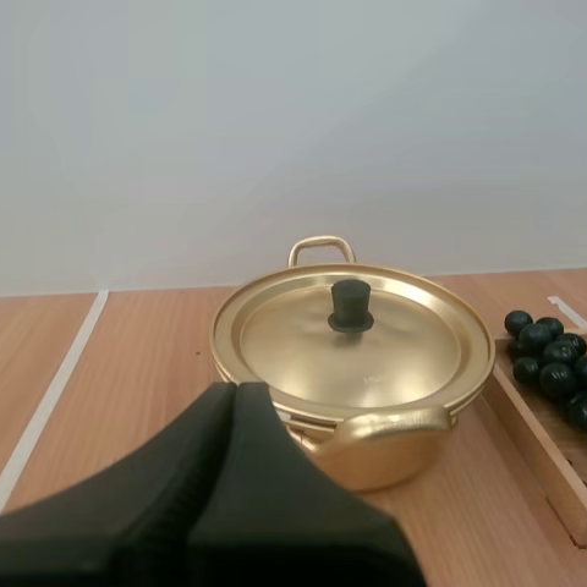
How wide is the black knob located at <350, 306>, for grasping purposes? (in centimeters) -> Somewhere near 2.1 centimetres.
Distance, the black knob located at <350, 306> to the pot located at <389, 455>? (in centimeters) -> Straight line: 8.4 centimetres.
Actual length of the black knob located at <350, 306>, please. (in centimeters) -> About 3.2 centimetres, I think.
